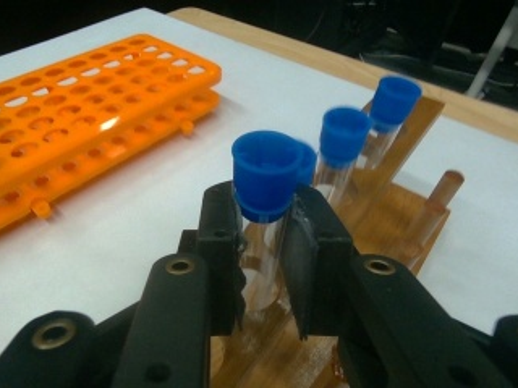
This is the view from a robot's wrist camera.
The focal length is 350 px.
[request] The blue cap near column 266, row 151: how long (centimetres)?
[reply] 2.1 cm
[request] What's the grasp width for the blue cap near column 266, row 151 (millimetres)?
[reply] 13 mm
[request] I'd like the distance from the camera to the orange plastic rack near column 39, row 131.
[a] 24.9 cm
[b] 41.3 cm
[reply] [a] 24.9 cm
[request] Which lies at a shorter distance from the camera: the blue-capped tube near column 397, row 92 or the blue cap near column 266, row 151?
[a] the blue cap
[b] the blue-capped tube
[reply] [a] the blue cap
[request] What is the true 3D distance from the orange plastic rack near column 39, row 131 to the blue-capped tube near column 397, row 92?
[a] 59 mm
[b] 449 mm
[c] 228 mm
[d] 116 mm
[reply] [c] 228 mm
